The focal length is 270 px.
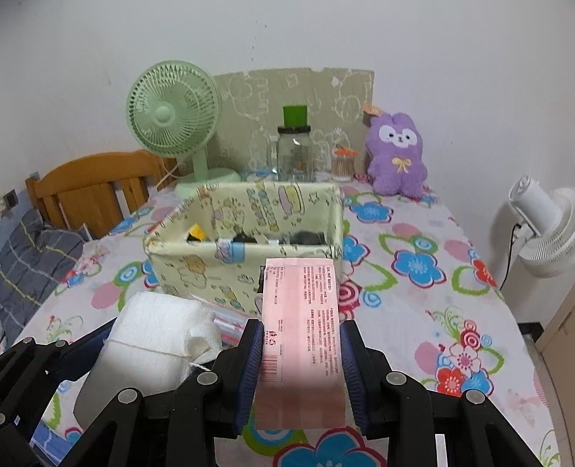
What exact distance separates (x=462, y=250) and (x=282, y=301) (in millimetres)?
376

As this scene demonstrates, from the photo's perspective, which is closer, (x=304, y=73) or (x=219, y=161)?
(x=304, y=73)

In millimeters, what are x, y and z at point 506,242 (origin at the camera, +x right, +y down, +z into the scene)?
(749, 10, 693)

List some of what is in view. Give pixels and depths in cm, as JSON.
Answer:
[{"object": "flat pink packet", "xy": [299, 332], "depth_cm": 11.6}]

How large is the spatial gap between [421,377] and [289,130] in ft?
1.632

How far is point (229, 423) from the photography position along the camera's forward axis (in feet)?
0.193

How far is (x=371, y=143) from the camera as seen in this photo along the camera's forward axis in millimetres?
572

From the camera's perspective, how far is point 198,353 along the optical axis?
4.17 inches

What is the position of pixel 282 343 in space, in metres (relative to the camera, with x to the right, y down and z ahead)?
(-0.002, 0.049, 0.114)

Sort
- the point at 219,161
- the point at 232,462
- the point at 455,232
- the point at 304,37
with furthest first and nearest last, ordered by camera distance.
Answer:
the point at 219,161, the point at 304,37, the point at 455,232, the point at 232,462

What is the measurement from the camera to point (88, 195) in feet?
2.726

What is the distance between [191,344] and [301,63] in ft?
2.205

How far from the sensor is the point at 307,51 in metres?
0.554

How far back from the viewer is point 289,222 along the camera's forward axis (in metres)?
0.371

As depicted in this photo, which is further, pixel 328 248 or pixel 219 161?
pixel 219 161

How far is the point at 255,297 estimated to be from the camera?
25.7 centimetres

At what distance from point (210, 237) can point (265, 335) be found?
287 millimetres

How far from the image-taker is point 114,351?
99 mm
